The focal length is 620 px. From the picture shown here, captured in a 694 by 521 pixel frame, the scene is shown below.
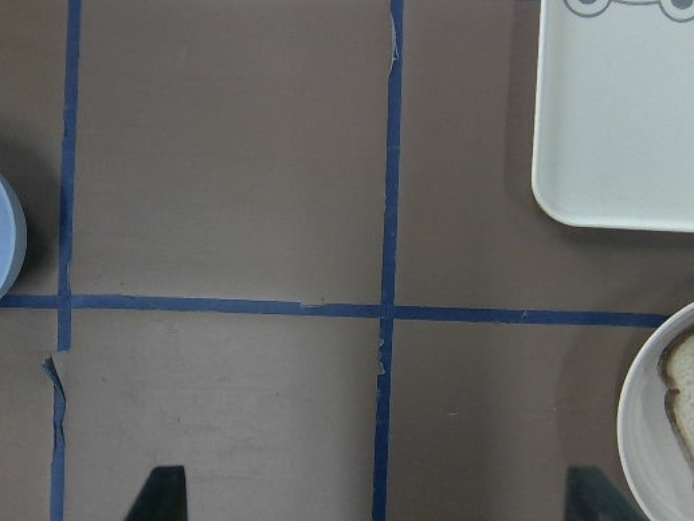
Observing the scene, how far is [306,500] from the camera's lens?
46.3 centimetres

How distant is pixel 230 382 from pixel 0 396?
0.174 meters

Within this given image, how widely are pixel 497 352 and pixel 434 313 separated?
0.055 m

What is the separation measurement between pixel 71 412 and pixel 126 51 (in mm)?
274

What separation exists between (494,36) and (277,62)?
162mm

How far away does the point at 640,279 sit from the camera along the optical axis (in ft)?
1.531

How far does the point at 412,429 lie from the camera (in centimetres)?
46.4

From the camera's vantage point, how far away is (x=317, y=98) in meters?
0.460

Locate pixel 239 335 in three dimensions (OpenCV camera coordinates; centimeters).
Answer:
(-8.0, 5.6, 46.1)

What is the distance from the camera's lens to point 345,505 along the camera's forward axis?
1.522 ft

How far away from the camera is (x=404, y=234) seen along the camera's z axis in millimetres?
462

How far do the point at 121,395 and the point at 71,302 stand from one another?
7.9cm

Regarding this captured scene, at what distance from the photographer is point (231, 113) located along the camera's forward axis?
0.459 m

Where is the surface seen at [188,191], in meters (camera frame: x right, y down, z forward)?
(-0.118, -0.052, 0.459)

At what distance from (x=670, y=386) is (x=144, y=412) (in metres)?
0.387

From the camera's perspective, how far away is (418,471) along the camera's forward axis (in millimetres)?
465

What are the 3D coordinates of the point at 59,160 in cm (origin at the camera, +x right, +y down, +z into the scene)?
(-21.5, -7.5, 45.7)

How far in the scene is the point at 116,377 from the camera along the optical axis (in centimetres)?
46.0
